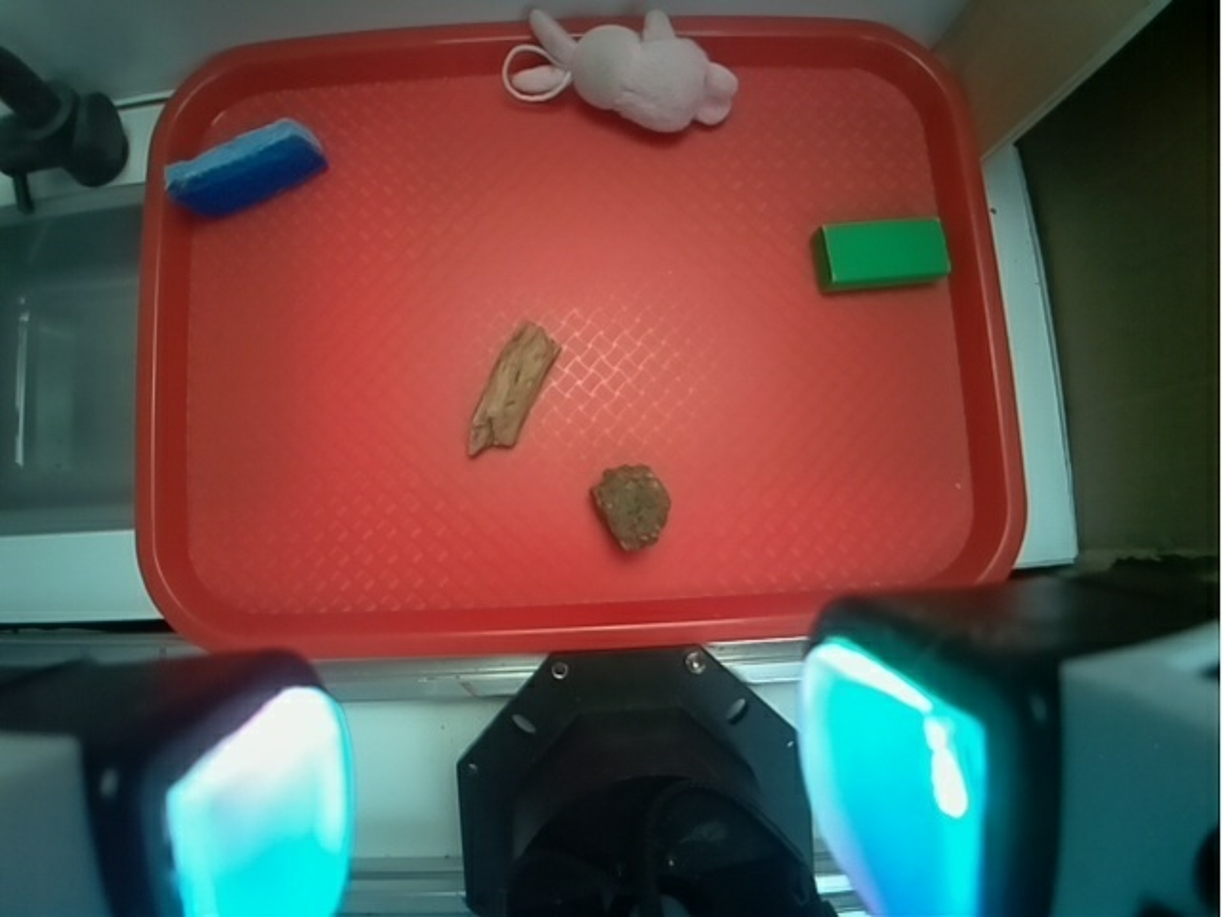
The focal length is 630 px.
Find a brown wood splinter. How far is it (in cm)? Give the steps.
Location: (510, 390)
Endpoints: (480, 454), (541, 328)
Size in pixels = √((541 - 480)² + (454 - 328)²) = 140 px
Real size ≈ 6.5 cm
Distance = focal length × real size / size in pixels = 630 × 6.5 / 140 = 29.2 cm
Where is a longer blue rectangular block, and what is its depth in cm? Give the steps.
Location: (245, 169)
Endpoints: (175, 201), (317, 140)
Size in pixels = √((317 - 175)² + (201 - 140)²) = 155 px
Real size ≈ 7.5 cm
Distance = focal length × real size / size in pixels = 630 × 7.5 / 155 = 30.5 cm
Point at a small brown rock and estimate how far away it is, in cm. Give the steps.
Location: (631, 507)
Endpoints: (609, 468), (657, 540)
Size in pixels = √((657 - 609)² + (540 - 468)²) = 87 px
Real size ≈ 3.9 cm
Distance = focal length × real size / size in pixels = 630 × 3.9 / 87 = 28.2 cm
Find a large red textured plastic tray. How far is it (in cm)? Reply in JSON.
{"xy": [571, 574], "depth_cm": 29.2}
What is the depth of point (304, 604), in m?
0.29
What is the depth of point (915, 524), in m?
0.30
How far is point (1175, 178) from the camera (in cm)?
23.4
